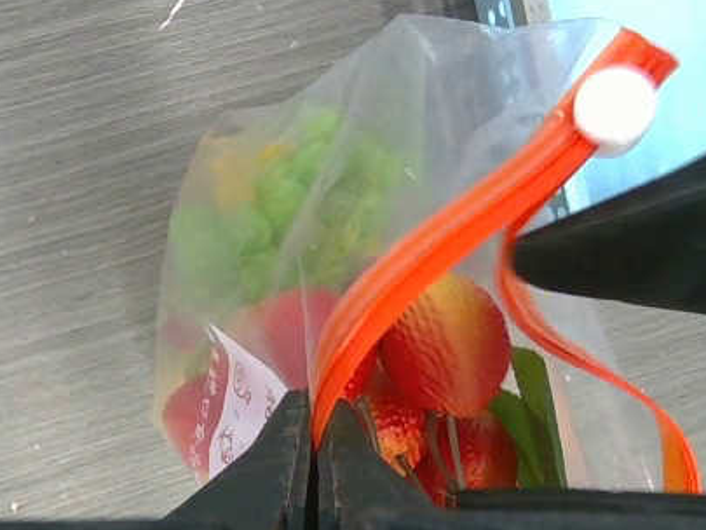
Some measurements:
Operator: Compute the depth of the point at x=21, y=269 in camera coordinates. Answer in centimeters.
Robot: The camera is 34 centimeters from the point at x=21, y=269.
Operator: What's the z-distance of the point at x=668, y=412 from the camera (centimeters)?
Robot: 41 centimeters.
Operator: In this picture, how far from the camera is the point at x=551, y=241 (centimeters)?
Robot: 15 centimeters, roughly.
